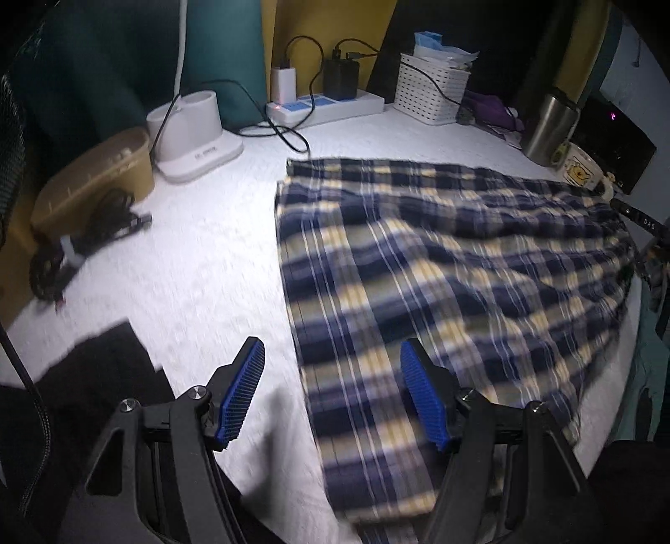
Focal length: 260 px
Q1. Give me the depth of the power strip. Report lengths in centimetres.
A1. 31.3

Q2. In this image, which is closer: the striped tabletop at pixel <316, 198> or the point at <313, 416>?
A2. No striped tabletop visible.

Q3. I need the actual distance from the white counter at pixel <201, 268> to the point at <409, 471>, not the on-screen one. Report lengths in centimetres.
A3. 19.0

